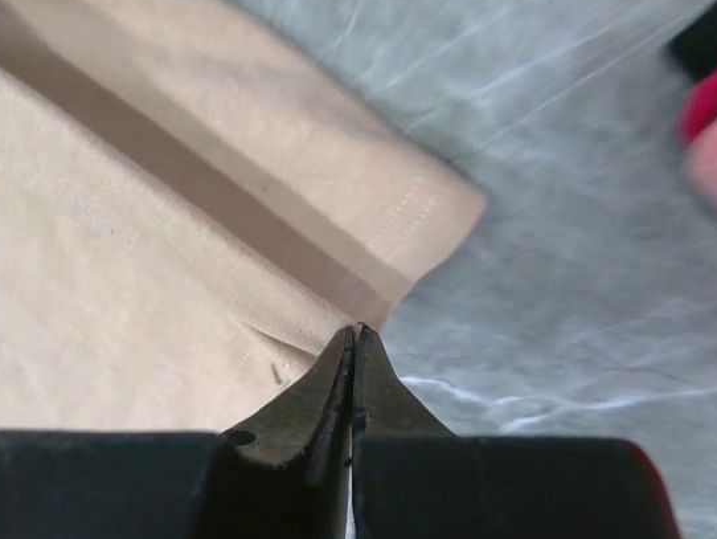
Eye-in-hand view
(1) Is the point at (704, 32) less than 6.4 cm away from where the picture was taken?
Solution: No.
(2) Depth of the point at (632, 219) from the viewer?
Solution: About 17.4 cm.
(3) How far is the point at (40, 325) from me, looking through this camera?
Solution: About 21.6 cm.
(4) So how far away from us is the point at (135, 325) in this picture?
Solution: About 21.2 cm.
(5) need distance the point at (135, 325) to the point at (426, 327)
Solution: About 11.7 cm.
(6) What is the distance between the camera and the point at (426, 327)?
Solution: About 20.4 cm.
